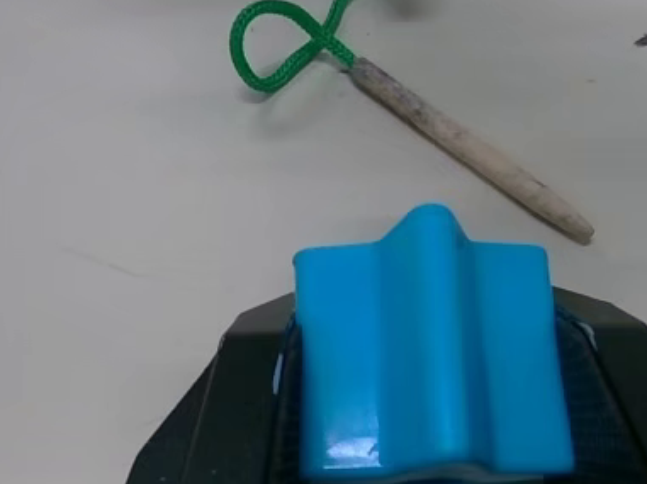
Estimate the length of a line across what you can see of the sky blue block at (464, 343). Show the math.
Real size ≈ 3.0 cm
Endpoints: (302, 349), (553, 340)
Size in the image = √((553 − 302)² + (349 − 340)²) = 251 px
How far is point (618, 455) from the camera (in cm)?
6.5
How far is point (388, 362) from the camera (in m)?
0.08
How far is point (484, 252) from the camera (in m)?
0.08
